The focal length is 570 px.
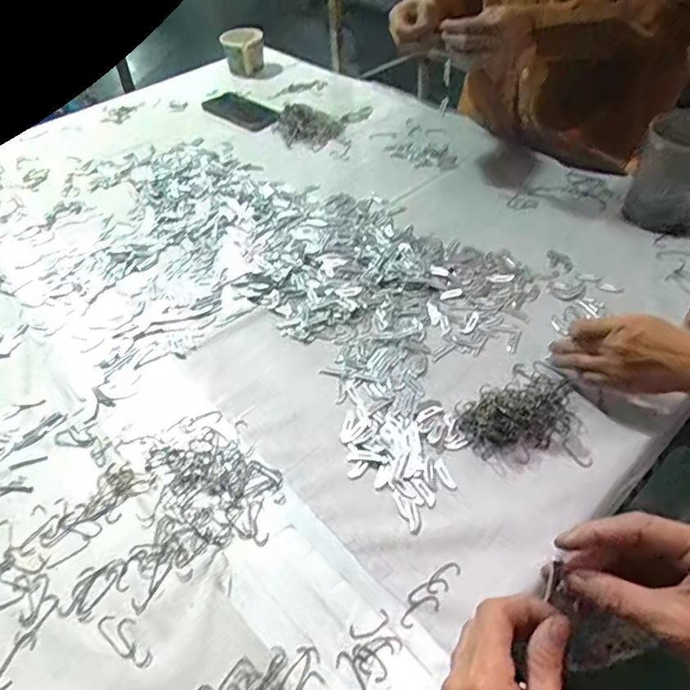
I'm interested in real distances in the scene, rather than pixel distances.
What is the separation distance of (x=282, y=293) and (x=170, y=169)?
395 mm

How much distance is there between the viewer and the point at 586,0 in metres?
0.738

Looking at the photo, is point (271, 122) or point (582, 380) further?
point (271, 122)

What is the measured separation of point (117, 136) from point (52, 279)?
434 mm

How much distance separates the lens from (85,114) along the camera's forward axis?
3.951 feet

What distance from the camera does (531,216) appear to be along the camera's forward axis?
880 millimetres

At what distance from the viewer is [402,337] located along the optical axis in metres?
0.698

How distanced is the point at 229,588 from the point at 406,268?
457 mm

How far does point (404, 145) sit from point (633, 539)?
861mm

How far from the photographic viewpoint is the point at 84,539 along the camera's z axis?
0.538m

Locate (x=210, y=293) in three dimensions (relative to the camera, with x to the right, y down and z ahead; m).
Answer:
(-0.183, -0.070, 0.774)

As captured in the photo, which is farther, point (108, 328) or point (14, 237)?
point (14, 237)

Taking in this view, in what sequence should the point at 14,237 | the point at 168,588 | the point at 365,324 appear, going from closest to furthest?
1. the point at 168,588
2. the point at 365,324
3. the point at 14,237

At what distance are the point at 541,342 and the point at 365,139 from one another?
1.847 ft

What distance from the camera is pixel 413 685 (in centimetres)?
43.8

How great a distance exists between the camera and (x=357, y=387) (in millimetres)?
647

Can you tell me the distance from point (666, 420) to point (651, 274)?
9.75 inches

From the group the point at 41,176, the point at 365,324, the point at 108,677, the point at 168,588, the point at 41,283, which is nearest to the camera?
the point at 108,677

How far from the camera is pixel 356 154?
1032 mm

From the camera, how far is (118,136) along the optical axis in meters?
1.125

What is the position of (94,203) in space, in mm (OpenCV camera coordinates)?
(-421, -238, 955)

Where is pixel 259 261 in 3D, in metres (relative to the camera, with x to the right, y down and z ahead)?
(-0.121, -0.118, 0.803)

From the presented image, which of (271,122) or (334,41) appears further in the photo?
(334,41)
